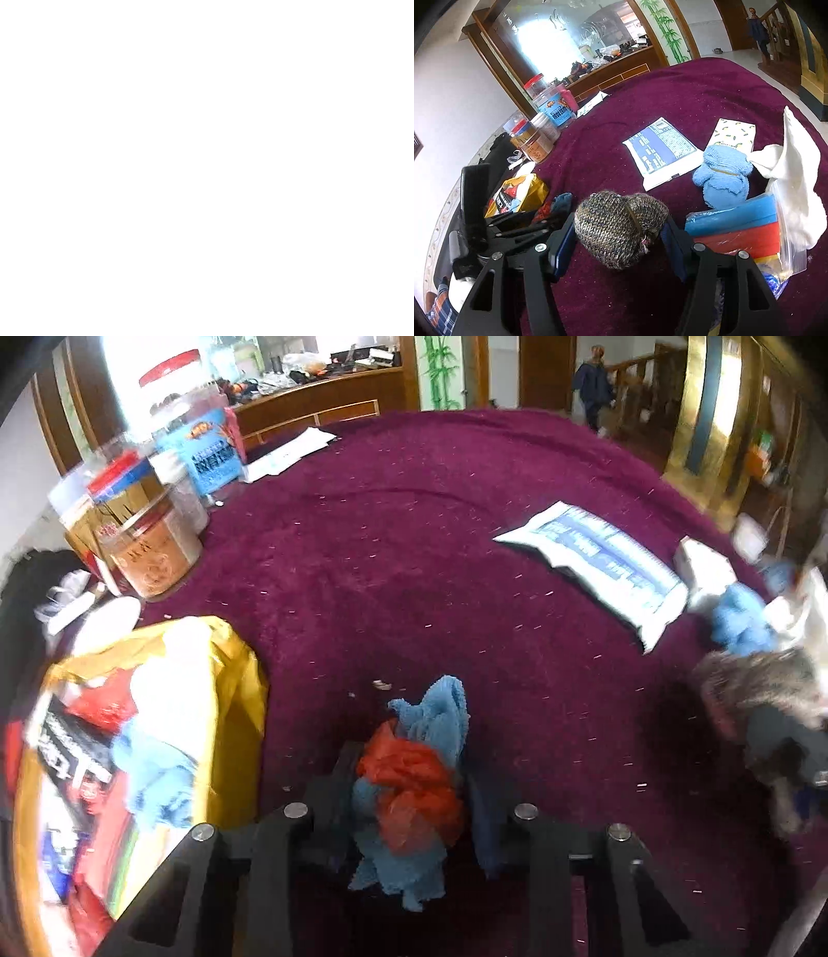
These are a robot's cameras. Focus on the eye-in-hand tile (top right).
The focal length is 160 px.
Determine whether the white-blue packet at (659, 149) is narrower than 20cm. (yes/no)
yes
the depth at the white-blue packet at (659, 149)? Tell me briefly.
Around 20.3cm.
